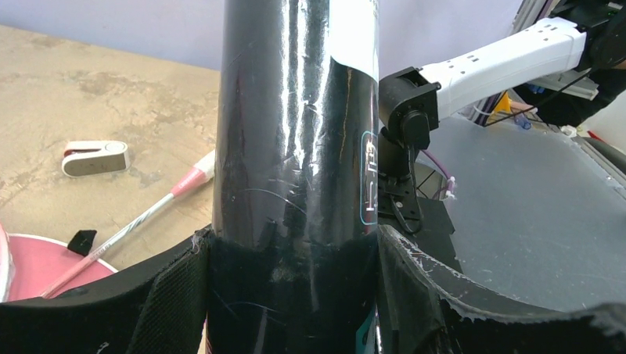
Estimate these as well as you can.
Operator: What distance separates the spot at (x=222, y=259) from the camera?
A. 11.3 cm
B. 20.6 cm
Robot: A. 11.3 cm
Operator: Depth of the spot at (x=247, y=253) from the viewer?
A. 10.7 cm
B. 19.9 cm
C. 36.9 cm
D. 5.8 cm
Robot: A. 10.7 cm
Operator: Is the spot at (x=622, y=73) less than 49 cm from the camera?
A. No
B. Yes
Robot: A. No
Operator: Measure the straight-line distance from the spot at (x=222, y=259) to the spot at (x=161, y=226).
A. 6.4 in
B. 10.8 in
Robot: B. 10.8 in
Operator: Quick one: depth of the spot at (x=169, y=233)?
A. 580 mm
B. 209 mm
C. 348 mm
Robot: C. 348 mm
